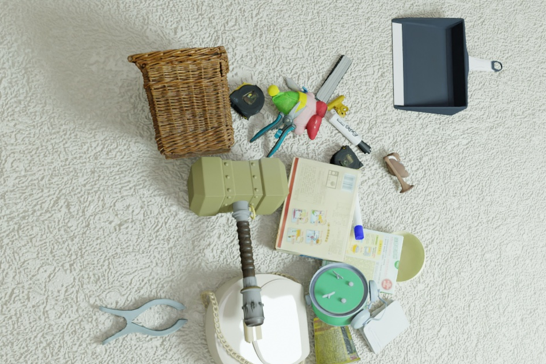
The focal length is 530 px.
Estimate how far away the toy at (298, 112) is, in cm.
116.7
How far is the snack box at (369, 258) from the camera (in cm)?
118.0
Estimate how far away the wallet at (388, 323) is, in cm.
121.7
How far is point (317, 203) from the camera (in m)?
1.12
